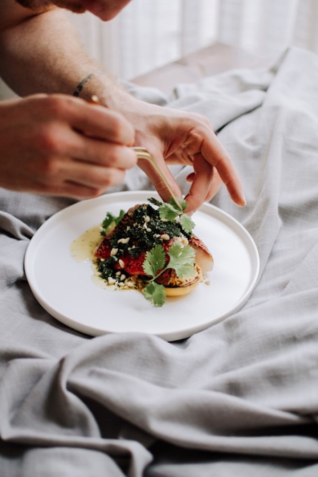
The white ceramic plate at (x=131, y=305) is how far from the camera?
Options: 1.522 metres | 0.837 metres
0.837 metres
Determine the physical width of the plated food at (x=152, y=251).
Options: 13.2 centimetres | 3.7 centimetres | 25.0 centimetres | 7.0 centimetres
13.2 centimetres
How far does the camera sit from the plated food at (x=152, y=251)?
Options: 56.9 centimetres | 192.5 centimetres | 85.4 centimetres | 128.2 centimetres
85.4 centimetres
